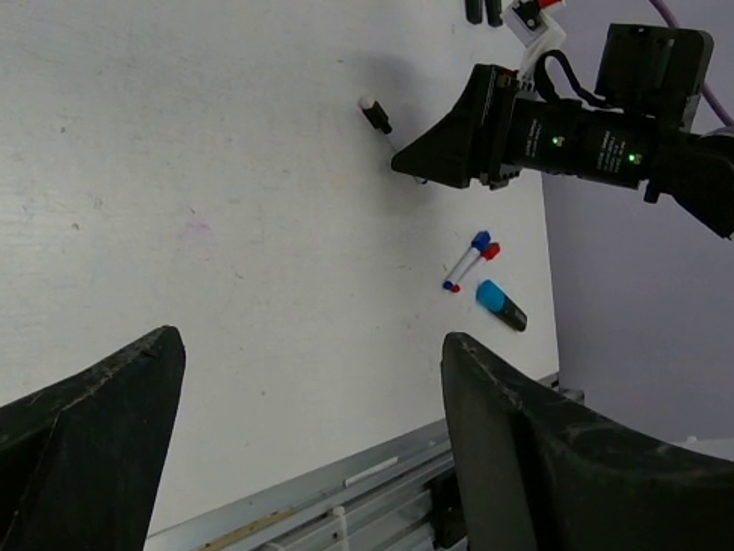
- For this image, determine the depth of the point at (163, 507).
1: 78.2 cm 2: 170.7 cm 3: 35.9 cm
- 3: 35.9 cm
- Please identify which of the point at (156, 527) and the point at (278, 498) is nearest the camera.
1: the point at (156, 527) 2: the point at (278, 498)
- 1: the point at (156, 527)
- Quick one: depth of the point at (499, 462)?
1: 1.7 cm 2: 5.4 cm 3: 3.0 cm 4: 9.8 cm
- 4: 9.8 cm
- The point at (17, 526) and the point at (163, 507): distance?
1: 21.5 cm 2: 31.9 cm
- 2: 31.9 cm
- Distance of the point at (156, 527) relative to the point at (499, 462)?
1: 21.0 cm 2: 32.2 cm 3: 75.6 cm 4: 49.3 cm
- 2: 32.2 cm
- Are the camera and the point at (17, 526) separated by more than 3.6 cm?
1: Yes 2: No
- 1: Yes
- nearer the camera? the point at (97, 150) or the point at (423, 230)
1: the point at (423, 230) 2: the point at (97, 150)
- 2: the point at (97, 150)
